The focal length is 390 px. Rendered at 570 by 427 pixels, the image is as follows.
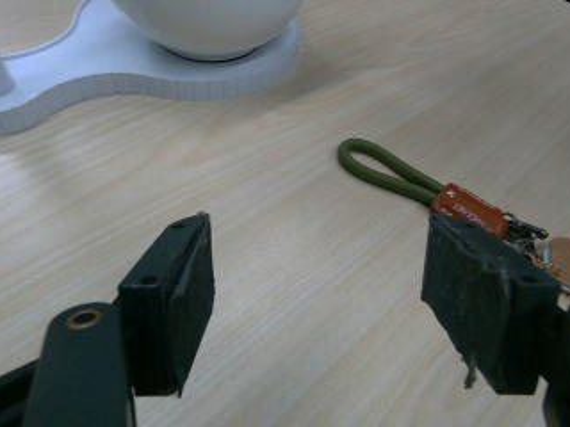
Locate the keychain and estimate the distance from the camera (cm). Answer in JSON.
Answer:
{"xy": [464, 203], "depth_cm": 21.0}

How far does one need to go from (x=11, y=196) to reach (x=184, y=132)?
0.313 feet

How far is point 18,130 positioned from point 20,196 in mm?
50

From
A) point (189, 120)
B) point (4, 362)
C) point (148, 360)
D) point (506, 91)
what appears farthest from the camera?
point (506, 91)

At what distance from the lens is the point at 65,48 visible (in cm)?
24.9

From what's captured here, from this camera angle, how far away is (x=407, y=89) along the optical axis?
0.985 ft

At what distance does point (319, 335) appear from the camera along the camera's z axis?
164mm

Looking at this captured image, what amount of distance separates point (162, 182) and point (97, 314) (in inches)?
5.83

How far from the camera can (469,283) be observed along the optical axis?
80 millimetres

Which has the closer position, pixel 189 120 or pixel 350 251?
pixel 350 251

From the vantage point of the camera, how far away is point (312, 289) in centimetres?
17.7

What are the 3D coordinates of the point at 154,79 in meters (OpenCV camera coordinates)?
(-0.082, -0.085, 0.242)

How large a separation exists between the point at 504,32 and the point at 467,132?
0.676 feet

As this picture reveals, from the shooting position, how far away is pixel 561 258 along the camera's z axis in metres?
0.20

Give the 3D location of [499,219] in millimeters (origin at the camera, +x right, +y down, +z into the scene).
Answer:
(114, 3, 204)

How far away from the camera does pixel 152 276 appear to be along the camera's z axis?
7.1cm

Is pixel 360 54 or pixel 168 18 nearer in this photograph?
pixel 168 18

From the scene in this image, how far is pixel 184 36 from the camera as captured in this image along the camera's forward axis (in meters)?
0.22
